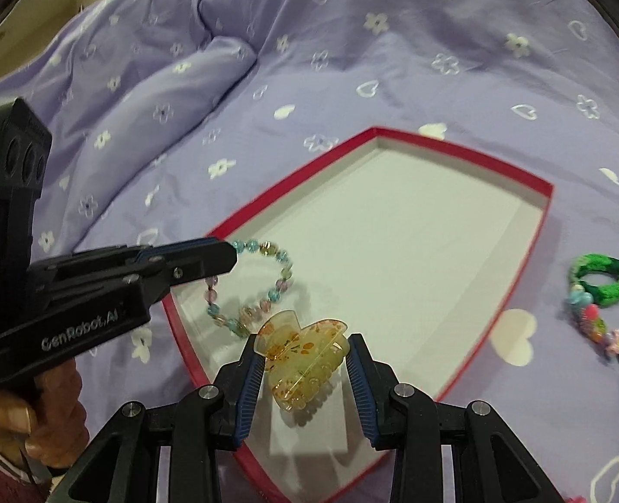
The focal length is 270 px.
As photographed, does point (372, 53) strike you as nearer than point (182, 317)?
No

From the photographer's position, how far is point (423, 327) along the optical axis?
14.3 cm

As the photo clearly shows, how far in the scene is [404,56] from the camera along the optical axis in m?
0.327

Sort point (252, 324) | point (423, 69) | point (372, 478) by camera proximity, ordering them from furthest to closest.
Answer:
point (423, 69), point (252, 324), point (372, 478)

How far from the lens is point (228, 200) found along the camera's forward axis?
0.965ft

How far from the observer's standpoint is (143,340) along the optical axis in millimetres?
199

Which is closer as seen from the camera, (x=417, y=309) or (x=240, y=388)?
(x=240, y=388)

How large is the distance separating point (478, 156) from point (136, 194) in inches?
20.35

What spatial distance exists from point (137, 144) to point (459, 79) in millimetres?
590

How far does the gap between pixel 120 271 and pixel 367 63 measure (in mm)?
464

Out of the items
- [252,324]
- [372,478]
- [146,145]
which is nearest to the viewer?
[372,478]

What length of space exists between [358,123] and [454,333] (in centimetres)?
29.1

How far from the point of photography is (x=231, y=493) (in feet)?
0.321

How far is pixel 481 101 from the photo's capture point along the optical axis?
263 mm

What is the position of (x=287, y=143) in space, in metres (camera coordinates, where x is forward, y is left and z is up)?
(0.338, 0.029, 0.146)

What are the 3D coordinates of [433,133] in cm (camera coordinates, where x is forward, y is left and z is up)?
(28.3, -15.2, 14.8)

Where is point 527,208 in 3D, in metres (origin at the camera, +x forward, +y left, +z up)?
(0.174, -0.192, 0.043)

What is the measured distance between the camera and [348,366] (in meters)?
0.106

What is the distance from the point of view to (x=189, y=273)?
0.129 metres

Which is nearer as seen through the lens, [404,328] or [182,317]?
[404,328]

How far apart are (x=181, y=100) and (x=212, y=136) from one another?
152mm

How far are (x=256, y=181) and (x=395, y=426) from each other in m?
0.286

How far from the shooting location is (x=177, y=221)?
0.301 metres
